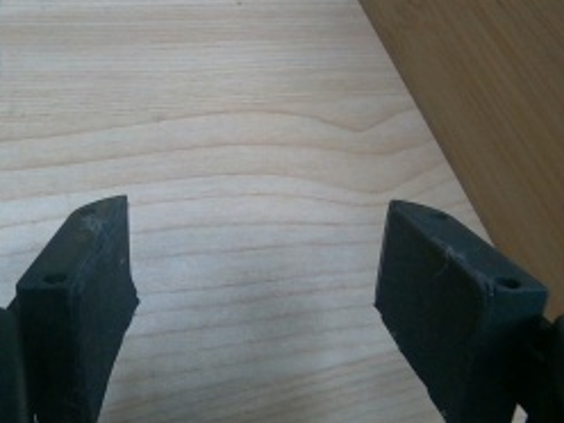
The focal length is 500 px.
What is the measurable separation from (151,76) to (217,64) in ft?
0.079

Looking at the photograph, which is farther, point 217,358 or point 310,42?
point 310,42

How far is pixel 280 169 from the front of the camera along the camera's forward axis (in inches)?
6.07

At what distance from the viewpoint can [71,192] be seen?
0.135m

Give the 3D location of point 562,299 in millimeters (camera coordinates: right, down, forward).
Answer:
(70, 22, 135)

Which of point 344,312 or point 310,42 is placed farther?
point 310,42

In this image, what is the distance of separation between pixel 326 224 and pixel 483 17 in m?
0.072

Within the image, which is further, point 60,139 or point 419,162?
point 419,162

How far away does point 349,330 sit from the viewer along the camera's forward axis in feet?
0.428

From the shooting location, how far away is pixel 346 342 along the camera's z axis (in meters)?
0.128

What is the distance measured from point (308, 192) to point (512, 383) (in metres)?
0.084

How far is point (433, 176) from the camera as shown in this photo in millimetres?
164

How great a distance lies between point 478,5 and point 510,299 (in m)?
0.105

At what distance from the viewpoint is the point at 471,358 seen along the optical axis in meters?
0.077

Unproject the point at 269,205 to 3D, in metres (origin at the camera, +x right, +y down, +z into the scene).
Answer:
(-0.004, -0.002, 0.146)

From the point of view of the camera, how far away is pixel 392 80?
18.6cm

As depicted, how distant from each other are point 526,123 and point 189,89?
9.9 cm

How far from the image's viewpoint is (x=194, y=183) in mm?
145

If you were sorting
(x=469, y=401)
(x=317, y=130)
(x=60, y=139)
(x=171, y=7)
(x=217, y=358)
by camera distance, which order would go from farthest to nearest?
(x=171, y=7)
(x=317, y=130)
(x=60, y=139)
(x=217, y=358)
(x=469, y=401)

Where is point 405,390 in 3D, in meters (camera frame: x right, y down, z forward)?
(0.030, 0.044, 0.125)

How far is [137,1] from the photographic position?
18.5cm

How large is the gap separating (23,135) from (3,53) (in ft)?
0.127

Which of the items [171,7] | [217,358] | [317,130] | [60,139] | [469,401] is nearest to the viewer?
[469,401]
